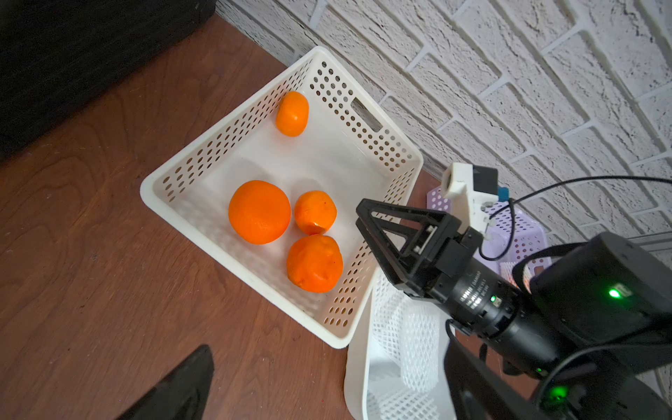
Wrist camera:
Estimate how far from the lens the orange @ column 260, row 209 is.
283 millimetres

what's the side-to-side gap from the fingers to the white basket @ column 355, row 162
48 millimetres to the right

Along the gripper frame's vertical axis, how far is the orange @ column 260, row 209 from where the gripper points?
32 millimetres down

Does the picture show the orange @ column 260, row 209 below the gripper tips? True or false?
false

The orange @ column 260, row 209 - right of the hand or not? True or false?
false

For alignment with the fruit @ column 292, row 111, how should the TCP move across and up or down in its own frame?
58 millimetres to the left, then 60 millimetres up

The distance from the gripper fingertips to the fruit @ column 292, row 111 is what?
336 millimetres

